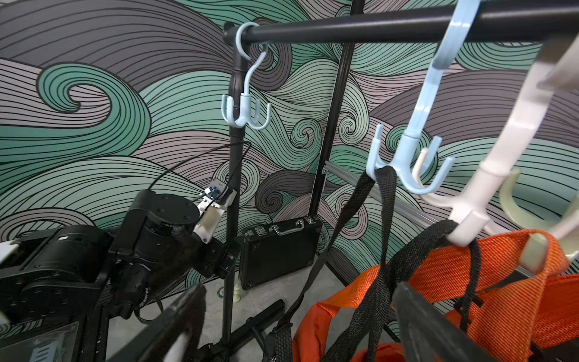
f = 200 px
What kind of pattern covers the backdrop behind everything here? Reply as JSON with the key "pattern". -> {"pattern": "swirling waves"}
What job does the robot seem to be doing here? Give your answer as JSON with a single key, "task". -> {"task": "handling a strapped bag at a rack with hooks"}
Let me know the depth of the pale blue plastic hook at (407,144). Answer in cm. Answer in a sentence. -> It's 17.2 cm away.
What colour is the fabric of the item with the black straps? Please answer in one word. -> Orange
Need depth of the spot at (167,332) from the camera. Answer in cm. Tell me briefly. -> About 7.4 cm.
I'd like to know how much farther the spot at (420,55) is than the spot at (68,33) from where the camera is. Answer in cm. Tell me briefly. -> Close to 18.8 cm.
